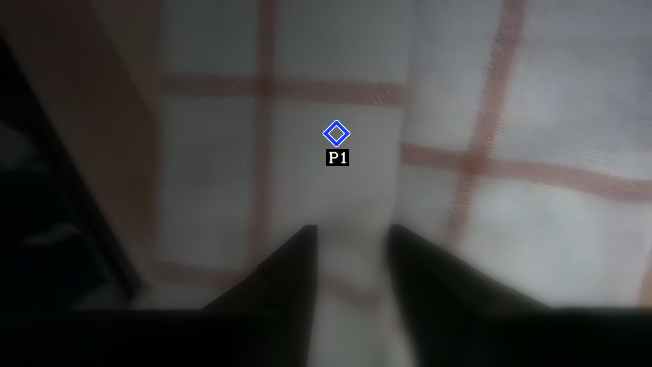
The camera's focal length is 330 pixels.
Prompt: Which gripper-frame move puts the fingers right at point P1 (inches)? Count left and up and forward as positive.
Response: (+0.3, +1.3, +0.6)

